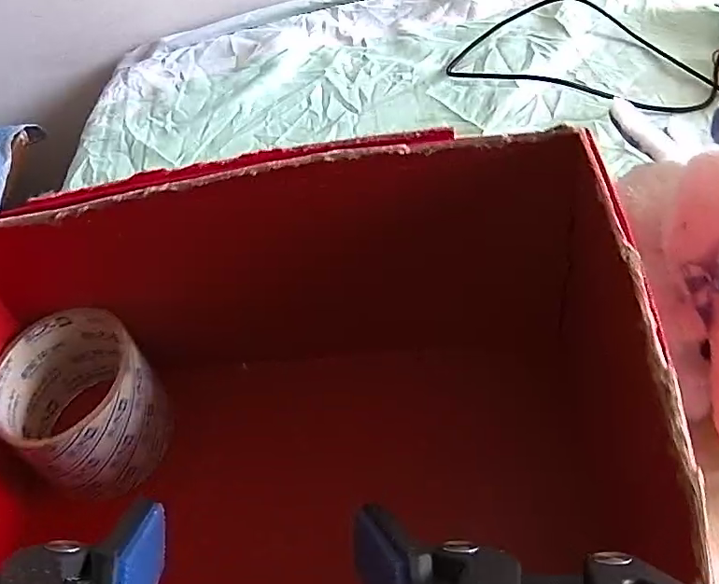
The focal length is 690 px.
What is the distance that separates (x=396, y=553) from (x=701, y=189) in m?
0.213

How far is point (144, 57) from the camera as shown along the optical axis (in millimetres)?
645

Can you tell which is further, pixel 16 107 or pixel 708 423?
pixel 16 107

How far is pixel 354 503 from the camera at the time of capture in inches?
12.43

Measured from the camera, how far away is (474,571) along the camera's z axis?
8.6cm

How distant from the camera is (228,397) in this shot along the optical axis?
0.364m

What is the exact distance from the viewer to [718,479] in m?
0.291

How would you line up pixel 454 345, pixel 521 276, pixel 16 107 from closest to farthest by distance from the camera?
pixel 521 276 < pixel 454 345 < pixel 16 107

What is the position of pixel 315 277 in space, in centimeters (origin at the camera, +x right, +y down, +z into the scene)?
(-2.0, -0.7, 32.2)

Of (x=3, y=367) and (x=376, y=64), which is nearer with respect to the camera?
(x=3, y=367)

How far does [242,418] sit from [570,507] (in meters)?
0.171

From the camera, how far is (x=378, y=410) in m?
0.346

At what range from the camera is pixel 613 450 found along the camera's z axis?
10.02 inches

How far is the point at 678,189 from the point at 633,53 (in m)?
0.311

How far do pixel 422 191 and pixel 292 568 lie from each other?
0.576 ft

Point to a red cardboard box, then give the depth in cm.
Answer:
(357, 225), 29.8 cm

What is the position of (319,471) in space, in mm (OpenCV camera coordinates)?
(-18, 86, 329)

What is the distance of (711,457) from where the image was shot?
0.979 ft
